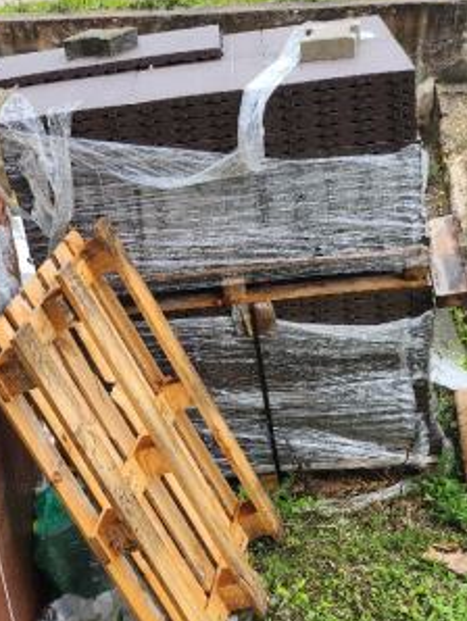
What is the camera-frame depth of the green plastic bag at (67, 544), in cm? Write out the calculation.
Edges: (38, 488), (102, 593)
Physical span parallel to the image plane ≈ 41.8 cm
Apparent span = sqrt((102 - 38)^2 + (593 - 488)^2) = 123 px
Focal length ≈ 1070 px
Depth = focal length * physical span / apparent span = 1070 * 41.8 / 123 = 363.6 cm
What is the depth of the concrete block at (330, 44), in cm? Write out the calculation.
Edges: (300, 44), (359, 38)
Physical span parallel to the image plane ≈ 22.1 cm
Apparent span = sqrt((359 - 300)^2 + (44 - 38)^2) = 59 px
Depth = focal length * physical span / apparent span = 1070 * 22.1 / 59 = 400.8 cm
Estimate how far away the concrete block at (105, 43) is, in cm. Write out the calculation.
Edges: (62, 45), (138, 41)
Physical span parallel to the image plane ≈ 32.0 cm
Apparent span = sqrt((138 - 62)^2 + (45 - 41)^2) = 76 px
Depth = focal length * physical span / apparent span = 1070 * 32.0 / 76 = 450.5 cm
